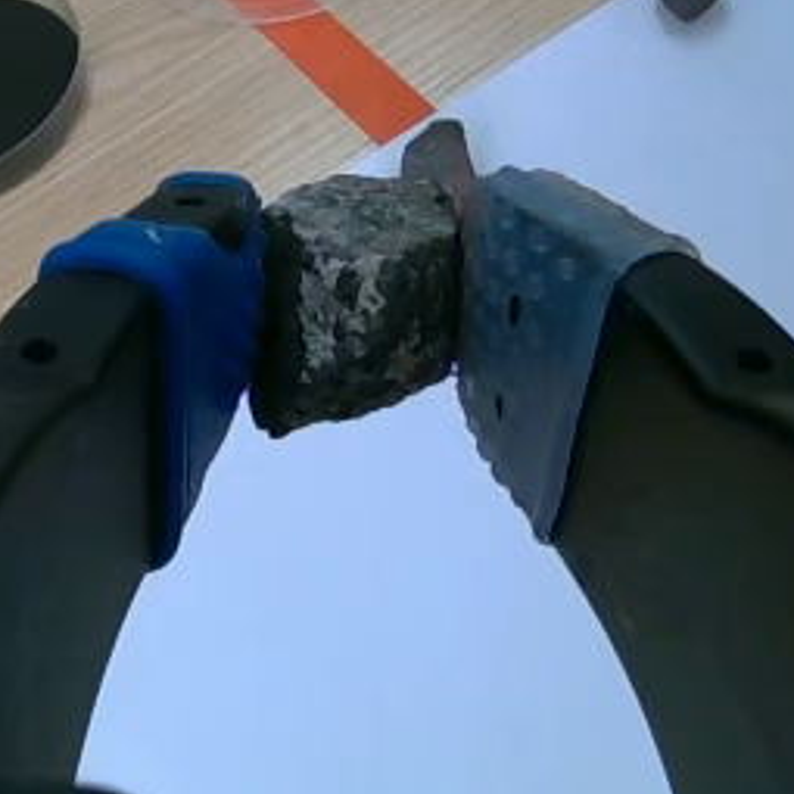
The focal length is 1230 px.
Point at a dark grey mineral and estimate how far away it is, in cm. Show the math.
Pixel: (350, 312)
Endpoints: (354, 175), (354, 418)
Size in the image = 418 - 175 = 243 px
Physical size ~ 2.9 cm
Depth = focal length * physical size / size in the image = 1230 * 2.9 / 243 = 14.7 cm
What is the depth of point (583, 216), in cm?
12.6
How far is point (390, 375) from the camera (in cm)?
14.5
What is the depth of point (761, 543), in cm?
9.4
